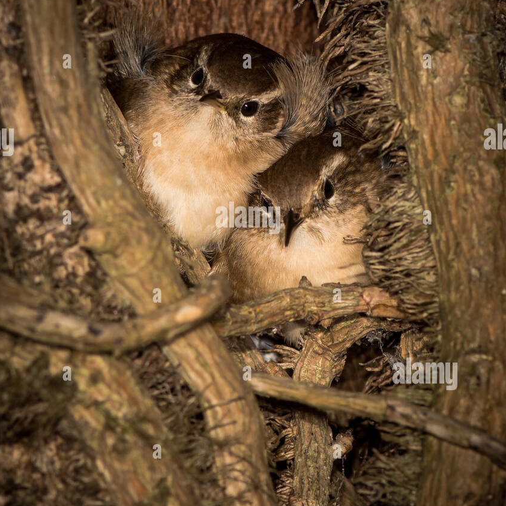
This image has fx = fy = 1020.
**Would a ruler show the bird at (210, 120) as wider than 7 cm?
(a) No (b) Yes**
(a)

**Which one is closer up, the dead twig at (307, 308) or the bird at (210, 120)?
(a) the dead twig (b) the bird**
(a)

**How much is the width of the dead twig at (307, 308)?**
0.6 cm

